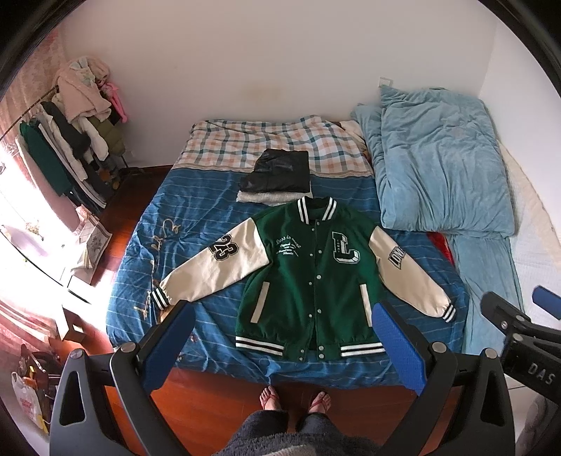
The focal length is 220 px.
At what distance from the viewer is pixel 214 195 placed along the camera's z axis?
123.0 cm

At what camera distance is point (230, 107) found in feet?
4.852

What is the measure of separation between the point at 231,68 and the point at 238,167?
0.763 metres

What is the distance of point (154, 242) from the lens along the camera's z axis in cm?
104.7

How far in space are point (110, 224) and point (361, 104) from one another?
2660mm

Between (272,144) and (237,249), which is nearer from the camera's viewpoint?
(237,249)

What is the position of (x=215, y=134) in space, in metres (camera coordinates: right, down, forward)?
(-0.515, -0.819, 1.560)

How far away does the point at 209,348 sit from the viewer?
0.778 meters

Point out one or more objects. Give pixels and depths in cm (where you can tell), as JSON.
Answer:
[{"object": "clothes rack", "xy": [70, 140]}, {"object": "light blue duvet", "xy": [435, 168], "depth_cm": 93.6}, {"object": "green varsity jacket", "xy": [311, 276], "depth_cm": 95.4}, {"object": "blue striped bedspread", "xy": [210, 218], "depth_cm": 114.6}, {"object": "folded black garment", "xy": [276, 172], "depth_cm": 115.3}]

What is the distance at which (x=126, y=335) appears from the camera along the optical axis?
79.1 centimetres

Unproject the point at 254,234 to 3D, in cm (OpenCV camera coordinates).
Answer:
(-12.2, -0.5, 106.7)

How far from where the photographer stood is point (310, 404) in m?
1.045

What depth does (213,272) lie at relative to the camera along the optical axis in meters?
0.983

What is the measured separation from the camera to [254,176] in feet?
3.823

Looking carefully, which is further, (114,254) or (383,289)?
(114,254)

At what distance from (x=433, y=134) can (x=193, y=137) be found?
1.810 metres

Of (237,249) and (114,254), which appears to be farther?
(114,254)

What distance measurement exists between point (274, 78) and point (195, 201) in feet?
3.407
